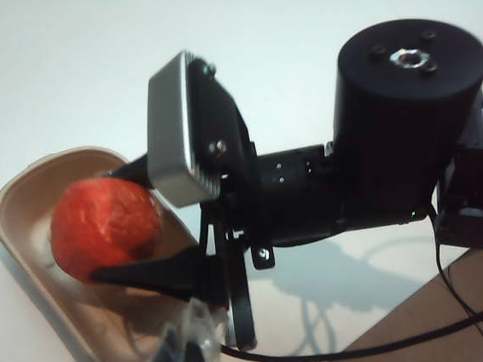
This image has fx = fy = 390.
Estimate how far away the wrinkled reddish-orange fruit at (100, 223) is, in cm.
26.0
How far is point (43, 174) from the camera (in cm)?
31.4
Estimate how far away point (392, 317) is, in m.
0.453
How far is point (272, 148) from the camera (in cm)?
44.6
